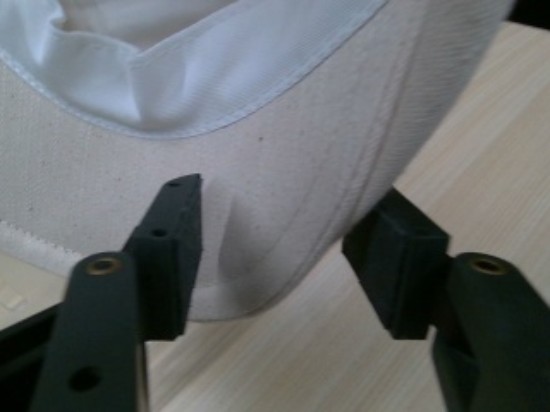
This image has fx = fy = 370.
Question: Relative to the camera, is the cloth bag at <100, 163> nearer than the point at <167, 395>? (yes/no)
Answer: yes

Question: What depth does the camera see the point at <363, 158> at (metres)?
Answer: 0.086 m.

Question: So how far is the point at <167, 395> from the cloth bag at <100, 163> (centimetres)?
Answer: I'd say 12.9 cm.

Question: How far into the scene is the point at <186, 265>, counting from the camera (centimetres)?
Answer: The depth is 8.6 cm.

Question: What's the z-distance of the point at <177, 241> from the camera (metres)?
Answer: The camera is 0.079 m from the point at <177, 241>.

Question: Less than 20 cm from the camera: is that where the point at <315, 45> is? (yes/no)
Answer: yes

